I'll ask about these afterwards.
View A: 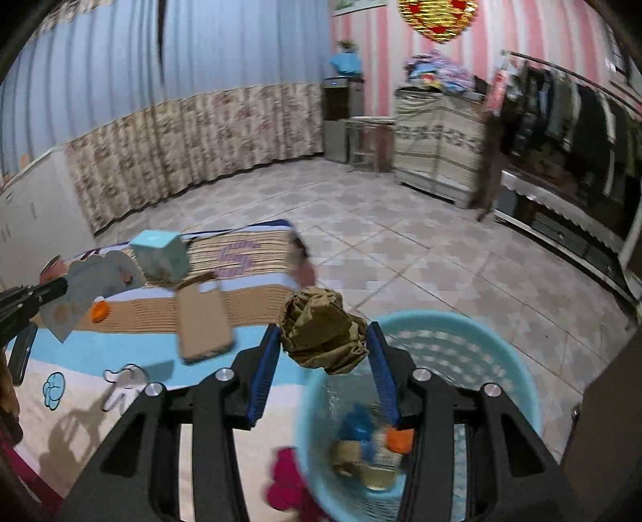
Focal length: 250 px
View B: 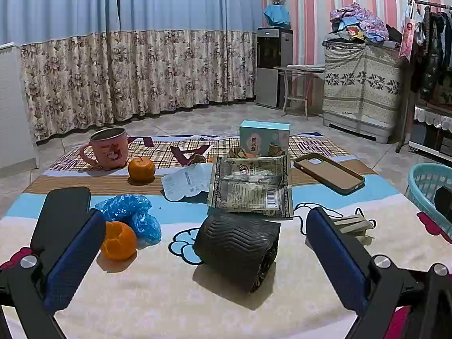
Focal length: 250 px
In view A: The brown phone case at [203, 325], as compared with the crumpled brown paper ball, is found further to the left in the image.
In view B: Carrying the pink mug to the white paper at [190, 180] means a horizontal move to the right in the frame.
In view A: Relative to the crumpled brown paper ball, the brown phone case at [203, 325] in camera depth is farther.
